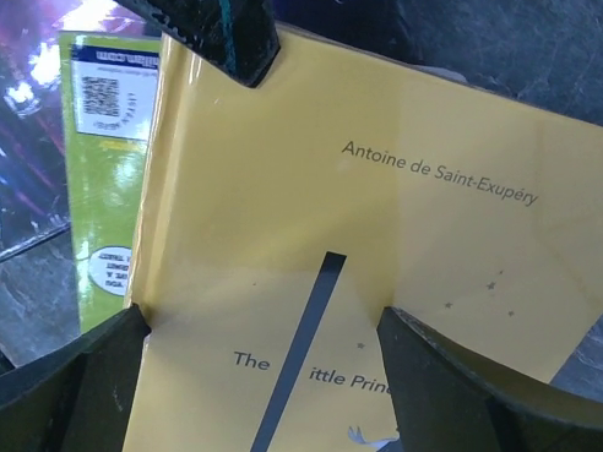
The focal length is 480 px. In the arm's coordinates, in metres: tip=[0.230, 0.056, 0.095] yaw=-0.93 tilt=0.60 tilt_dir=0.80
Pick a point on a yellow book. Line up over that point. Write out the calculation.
Yellow book: at (352, 188)
Going straight down, the gripper lands at: (262, 320)
Error right in the picture ≈ 0.026 m
Error up in the picture ≈ 0.042 m
Picture right, in the arm's axes = (cos(yaw), sin(yaw)) = (cos(-0.93), sin(-0.93)) = (0.598, -0.802)
Picture up, in the arm's axes = (-sin(yaw), cos(yaw)) = (0.802, 0.598)
Move = error right × picture right + error up × picture up = 0.026 × (0.598, -0.802) + 0.042 × (0.802, 0.598) = (0.049, 0.004) m
Target = tip + move = (0.230, 0.056) + (0.049, 0.004) = (0.279, 0.060) m
Length of the move = √(0.049² + 0.004²) = 0.049 m
Lined up before the move (within 0.02 m)? 0.049 ≥ 0.02, so no
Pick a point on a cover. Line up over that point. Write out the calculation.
Cover: at (110, 72)
Going straight down, the gripper lands at: (262, 320)
Error right in the picture ≈ -0.051 m
Error up in the picture ≈ 0.075 m
Picture right, in the arm's axes = (cos(yaw), sin(yaw)) = (cos(-0.93), sin(-0.93)) = (0.598, -0.802)
Picture up, in the arm's axes = (-sin(yaw), cos(yaw)) = (0.802, 0.598)
Move = error right × picture right + error up × picture up = -0.051 × (0.598, -0.802) + 0.075 × (0.802, 0.598) = (0.030, 0.086) m
Target = tip + move = (0.230, 0.056) + (0.030, 0.086) = (0.260, 0.142) m
Length of the move = √(0.030² + 0.086²) = 0.091 m
Lined up before the move (within 0.02 m)? 0.091 ≥ 0.02, so no
